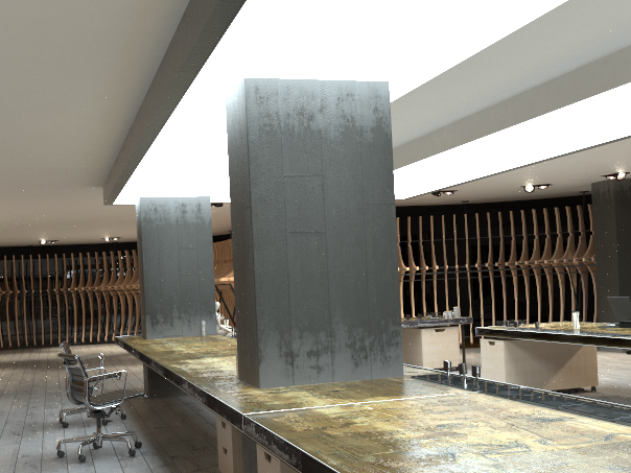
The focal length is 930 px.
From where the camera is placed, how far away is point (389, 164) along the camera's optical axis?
5.61 meters

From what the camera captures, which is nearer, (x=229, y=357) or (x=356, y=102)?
(x=356, y=102)

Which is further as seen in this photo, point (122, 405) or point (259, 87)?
point (122, 405)

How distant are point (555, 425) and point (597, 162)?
940 centimetres

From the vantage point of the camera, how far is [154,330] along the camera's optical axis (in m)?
11.8

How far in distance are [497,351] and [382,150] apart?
4771 mm

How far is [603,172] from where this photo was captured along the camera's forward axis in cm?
1357

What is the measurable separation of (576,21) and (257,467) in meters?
3.19

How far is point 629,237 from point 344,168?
1020cm

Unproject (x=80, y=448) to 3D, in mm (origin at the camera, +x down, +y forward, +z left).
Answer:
(1692, 7470, 1863)

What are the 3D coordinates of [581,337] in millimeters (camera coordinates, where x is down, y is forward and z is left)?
(1003, 8999, -2635)

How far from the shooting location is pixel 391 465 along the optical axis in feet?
9.47

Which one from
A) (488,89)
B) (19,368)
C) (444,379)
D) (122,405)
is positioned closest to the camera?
(444,379)

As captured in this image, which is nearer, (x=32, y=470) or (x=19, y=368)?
(x=32, y=470)

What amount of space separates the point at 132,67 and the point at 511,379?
5.46 metres

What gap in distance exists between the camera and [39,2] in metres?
4.70

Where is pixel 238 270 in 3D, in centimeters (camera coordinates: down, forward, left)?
(22, 578, 47)

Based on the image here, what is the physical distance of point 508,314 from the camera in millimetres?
21954

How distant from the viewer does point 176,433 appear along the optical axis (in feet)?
28.5

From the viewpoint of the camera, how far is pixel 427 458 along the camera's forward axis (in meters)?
2.95

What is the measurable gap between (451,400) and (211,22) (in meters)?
2.07

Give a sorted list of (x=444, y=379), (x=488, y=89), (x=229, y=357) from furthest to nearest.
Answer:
(x=229, y=357)
(x=488, y=89)
(x=444, y=379)

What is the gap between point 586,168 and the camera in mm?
12931
